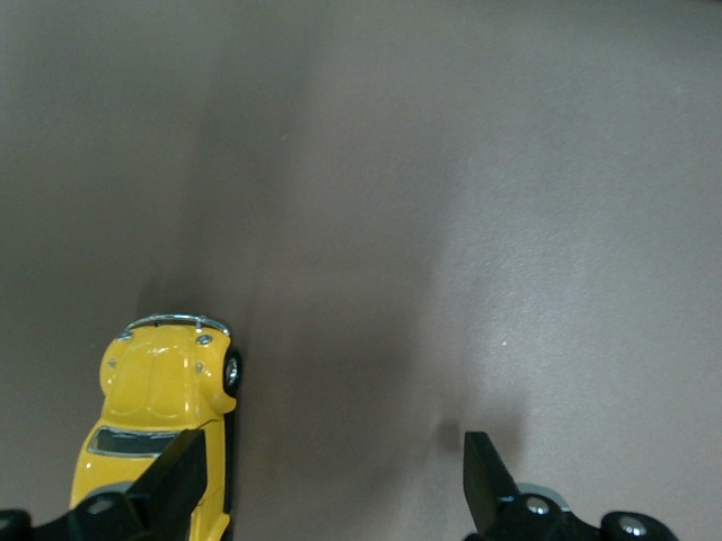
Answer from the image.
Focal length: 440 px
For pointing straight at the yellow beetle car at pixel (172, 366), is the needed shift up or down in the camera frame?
Up, in the image.

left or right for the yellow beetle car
Left!

